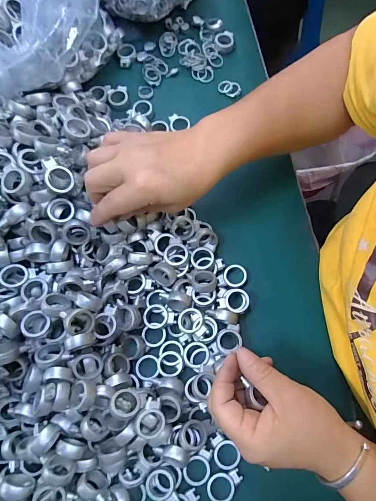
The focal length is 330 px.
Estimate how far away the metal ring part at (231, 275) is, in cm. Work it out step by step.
Edges: (217, 275), (247, 275)
True span: about 3.3 cm
Span in the image = 247 - 217 = 30 px
Distance = focal length * true span / span in the image = 330 * 3.3 / 30 = 36.3 cm
